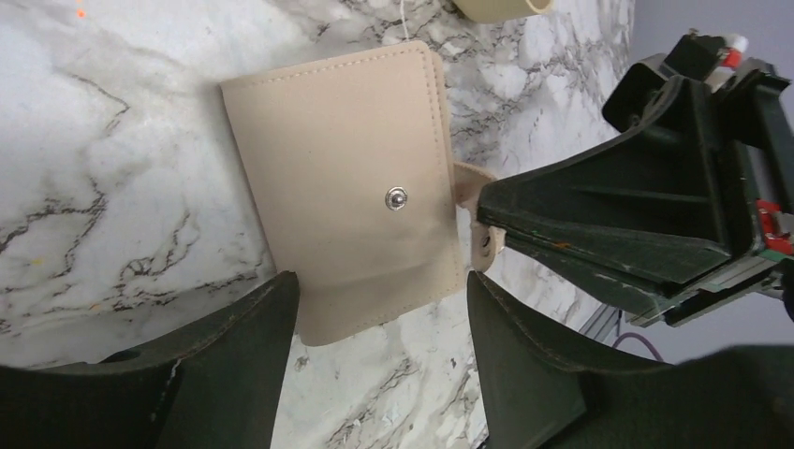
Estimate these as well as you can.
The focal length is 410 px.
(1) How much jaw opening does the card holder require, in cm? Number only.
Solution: 7.7
